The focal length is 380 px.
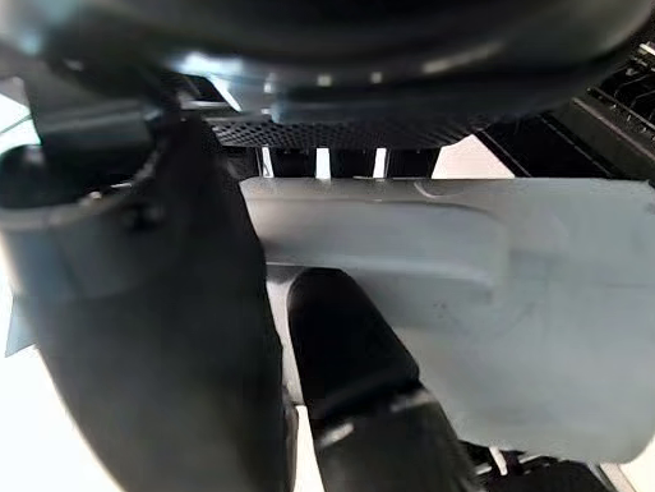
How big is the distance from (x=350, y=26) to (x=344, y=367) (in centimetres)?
4.8

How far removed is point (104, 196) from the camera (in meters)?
0.045

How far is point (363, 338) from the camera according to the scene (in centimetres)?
6.5

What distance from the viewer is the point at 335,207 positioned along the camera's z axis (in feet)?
0.298

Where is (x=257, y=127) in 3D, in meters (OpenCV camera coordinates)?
(-0.014, -0.024, 0.080)

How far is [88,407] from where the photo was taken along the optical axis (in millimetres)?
55

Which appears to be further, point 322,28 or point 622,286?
point 622,286

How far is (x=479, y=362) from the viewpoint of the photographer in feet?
0.270

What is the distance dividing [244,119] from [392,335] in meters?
0.049

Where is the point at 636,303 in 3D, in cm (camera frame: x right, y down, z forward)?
(6.1, 1.1, 7.5)

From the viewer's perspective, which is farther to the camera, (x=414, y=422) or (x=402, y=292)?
(x=402, y=292)

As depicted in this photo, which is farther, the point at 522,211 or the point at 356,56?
the point at 522,211

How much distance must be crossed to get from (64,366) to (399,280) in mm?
60

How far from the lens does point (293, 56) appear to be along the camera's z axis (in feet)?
0.157

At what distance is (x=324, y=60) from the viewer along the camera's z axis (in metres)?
0.048

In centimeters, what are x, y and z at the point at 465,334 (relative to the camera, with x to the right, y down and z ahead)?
(2.9, 1.9, 8.2)

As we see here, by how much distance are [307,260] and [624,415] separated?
0.073 metres

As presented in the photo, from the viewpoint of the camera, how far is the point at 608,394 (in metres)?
0.076

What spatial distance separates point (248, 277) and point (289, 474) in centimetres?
4.5

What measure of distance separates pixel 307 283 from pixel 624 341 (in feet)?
0.210

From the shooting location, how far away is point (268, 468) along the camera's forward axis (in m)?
0.070
